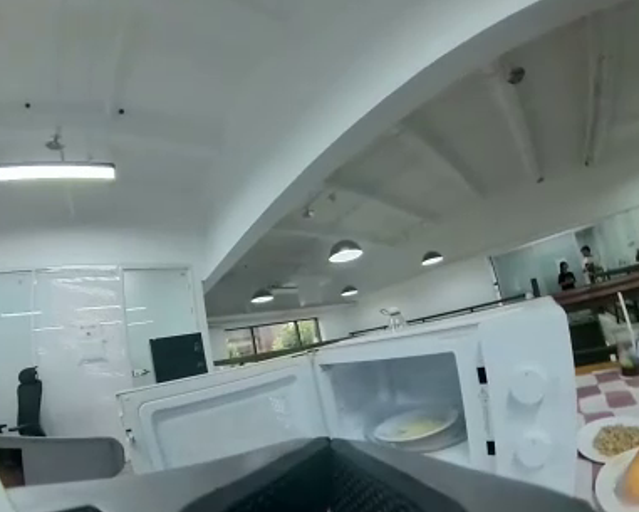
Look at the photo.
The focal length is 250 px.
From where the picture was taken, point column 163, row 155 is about 2.8 meters away.
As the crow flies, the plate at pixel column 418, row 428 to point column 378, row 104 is 1.5 meters.
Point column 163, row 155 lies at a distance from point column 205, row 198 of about 0.8 meters.
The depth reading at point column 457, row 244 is 4.7 meters.
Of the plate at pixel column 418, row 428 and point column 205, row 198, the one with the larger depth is point column 205, row 198.
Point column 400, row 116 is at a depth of 1.4 meters.
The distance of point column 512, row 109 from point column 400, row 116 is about 2.4 meters.
